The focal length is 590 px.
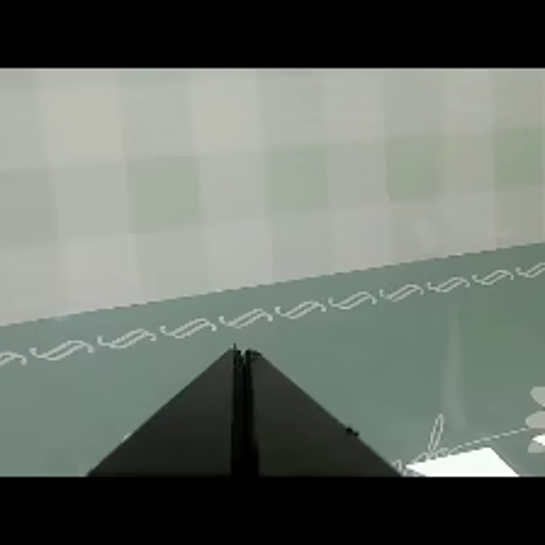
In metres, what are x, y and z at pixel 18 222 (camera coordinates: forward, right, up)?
(0.300, -0.121, 0.030)

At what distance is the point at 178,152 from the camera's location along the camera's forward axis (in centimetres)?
32.0

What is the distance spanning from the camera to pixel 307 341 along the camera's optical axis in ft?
1.169

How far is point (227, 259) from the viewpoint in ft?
1.101

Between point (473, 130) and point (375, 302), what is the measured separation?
12.7cm

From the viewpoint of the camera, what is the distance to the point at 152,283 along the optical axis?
0.324m

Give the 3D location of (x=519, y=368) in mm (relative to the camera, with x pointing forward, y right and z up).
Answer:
(406, 185, -60)

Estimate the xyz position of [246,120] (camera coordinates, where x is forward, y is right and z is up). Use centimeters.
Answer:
(32.9, -0.4, 9.1)

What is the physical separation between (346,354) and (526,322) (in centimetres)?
13.7

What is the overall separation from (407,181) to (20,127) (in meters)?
0.224

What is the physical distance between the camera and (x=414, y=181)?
0.365 meters

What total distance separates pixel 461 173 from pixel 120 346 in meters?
0.237

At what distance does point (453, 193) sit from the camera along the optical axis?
374mm

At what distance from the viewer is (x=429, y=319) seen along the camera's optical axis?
0.380 meters

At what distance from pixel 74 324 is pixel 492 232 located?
270mm

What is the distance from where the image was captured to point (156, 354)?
0.330 m

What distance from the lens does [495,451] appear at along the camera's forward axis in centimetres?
40.9

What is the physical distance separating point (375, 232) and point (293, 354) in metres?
0.091
